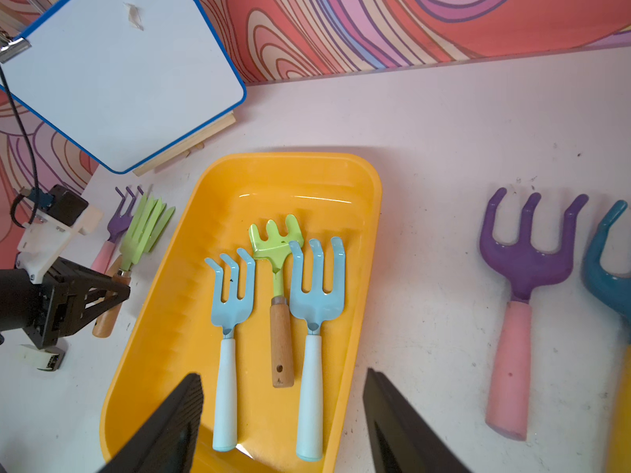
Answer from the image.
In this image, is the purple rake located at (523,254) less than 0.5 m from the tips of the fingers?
yes
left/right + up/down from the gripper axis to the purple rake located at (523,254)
0.232 m to the right / 0.044 m down
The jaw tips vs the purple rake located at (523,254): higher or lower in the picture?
lower
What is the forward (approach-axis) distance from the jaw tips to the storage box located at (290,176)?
about 0.301 m
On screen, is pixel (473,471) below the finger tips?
yes
